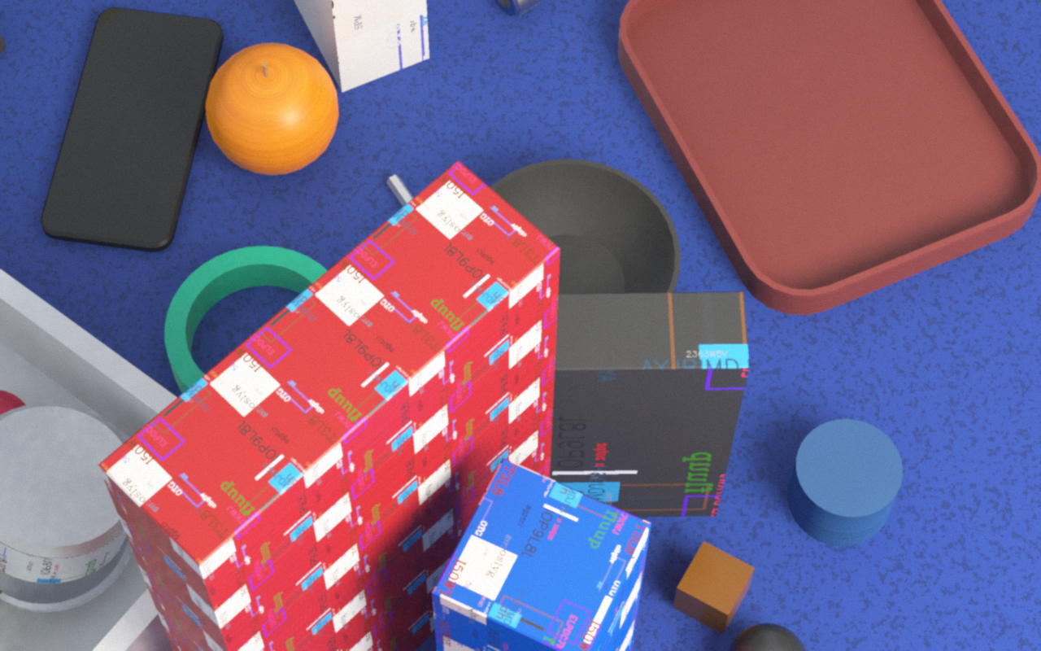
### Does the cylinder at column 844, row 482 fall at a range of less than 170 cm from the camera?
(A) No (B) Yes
B

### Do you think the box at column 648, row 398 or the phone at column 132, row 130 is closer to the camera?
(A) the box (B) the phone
A

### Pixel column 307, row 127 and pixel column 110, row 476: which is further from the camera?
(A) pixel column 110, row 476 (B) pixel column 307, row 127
B

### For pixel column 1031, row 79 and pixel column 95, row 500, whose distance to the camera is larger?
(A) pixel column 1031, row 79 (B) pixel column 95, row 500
A

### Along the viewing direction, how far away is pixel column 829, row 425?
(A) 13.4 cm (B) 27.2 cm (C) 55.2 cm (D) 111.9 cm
D

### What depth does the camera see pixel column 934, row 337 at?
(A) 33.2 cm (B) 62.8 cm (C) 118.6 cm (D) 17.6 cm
C

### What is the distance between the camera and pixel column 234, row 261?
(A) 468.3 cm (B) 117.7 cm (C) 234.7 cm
B

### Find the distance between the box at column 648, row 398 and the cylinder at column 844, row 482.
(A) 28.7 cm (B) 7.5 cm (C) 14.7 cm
C

